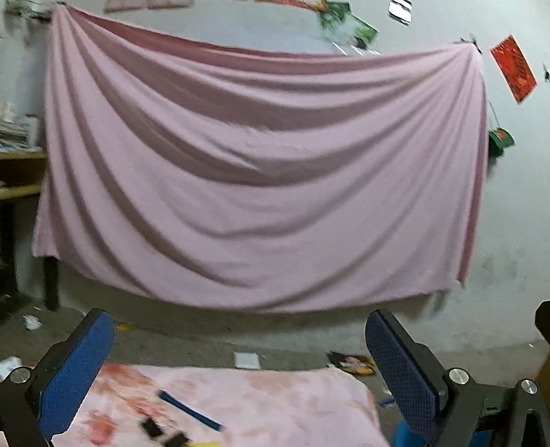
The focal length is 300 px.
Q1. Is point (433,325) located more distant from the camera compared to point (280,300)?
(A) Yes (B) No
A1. A

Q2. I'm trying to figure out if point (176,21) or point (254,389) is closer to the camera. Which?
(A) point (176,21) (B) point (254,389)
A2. B

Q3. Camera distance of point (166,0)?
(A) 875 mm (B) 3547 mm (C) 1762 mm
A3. A

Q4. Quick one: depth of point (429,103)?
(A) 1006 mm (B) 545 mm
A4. A

